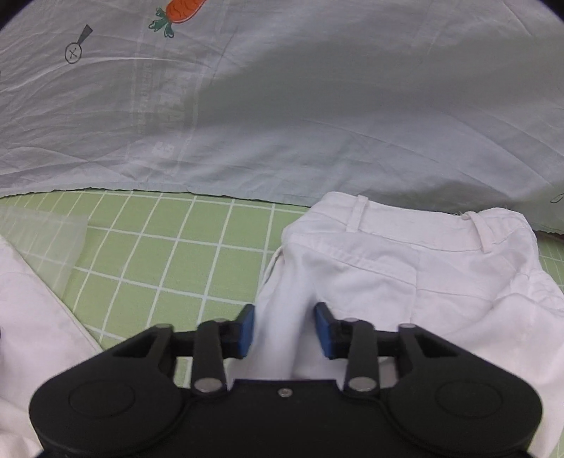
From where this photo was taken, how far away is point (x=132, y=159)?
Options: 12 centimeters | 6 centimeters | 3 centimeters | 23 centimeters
23 centimeters
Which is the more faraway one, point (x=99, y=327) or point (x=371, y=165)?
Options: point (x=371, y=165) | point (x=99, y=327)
point (x=371, y=165)
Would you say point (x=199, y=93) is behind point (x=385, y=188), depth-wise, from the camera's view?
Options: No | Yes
No
